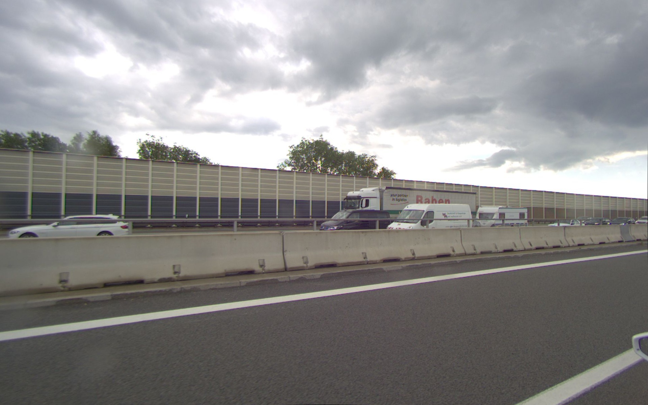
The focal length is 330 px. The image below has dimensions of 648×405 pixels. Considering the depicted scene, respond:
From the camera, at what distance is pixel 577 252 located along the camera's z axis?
458 inches

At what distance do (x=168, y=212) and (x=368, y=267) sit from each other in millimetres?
26815

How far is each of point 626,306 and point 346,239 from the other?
5260 mm

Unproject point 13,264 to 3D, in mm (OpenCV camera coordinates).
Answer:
(-4808, 877, 5102)

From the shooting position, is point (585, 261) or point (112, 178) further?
point (112, 178)

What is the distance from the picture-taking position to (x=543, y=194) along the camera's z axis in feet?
210

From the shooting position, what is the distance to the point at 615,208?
79812 mm

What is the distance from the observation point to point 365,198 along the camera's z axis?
98.6ft

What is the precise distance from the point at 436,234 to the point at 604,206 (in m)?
90.8

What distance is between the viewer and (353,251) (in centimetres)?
827

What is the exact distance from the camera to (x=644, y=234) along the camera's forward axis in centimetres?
1807

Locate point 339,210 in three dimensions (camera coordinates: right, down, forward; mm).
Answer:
(1508, 627, 39379)

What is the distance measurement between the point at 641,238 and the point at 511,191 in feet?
148

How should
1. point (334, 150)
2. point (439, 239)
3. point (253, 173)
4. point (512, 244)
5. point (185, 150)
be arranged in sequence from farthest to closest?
point (185, 150) > point (334, 150) > point (253, 173) > point (512, 244) > point (439, 239)

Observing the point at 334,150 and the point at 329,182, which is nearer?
the point at 329,182

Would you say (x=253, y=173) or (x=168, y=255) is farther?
(x=253, y=173)

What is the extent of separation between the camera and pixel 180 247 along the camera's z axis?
631 centimetres

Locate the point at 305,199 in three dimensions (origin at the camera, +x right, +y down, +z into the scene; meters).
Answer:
(-2.39, -0.61, 37.23)

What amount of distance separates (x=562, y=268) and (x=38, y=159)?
33.3 metres

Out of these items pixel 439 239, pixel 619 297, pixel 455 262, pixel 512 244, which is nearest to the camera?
pixel 619 297

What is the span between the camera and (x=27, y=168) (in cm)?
2515

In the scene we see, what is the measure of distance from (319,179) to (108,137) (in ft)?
191

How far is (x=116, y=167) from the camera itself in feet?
92.3
